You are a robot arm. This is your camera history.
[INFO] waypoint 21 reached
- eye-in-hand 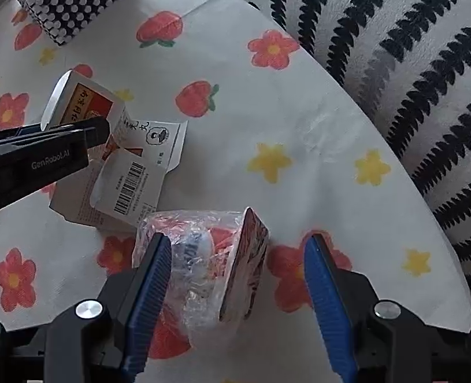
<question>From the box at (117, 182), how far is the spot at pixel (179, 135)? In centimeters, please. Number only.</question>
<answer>6.7</answer>
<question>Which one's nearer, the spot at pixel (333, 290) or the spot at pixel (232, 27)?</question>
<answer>spot at pixel (333, 290)</answer>
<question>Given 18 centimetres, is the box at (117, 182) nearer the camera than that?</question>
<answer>no</answer>
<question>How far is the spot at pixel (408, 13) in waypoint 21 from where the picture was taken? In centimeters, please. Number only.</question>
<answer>25.5</answer>
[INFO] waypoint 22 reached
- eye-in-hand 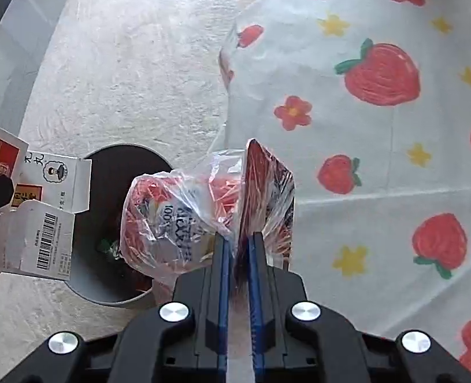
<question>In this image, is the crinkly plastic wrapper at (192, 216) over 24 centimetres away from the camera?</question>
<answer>no</answer>
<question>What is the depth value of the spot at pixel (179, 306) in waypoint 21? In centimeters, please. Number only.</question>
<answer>18.8</answer>
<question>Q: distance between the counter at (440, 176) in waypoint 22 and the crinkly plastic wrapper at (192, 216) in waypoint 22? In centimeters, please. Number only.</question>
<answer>22.9</answer>
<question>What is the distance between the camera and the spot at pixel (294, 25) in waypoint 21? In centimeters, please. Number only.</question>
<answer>34.8</answer>
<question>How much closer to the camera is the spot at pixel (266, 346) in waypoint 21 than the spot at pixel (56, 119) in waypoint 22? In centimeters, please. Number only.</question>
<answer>68.7</answer>
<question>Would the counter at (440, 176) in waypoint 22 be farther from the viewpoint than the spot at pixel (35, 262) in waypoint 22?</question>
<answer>yes</answer>
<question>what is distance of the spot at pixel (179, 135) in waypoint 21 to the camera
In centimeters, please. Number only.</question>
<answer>27.3</answer>
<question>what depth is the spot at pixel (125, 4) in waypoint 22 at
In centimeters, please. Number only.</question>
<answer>101.0</answer>
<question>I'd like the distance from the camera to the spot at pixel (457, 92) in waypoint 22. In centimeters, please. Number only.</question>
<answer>28.2</answer>
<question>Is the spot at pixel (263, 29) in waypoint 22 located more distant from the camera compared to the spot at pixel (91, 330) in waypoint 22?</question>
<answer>no</answer>
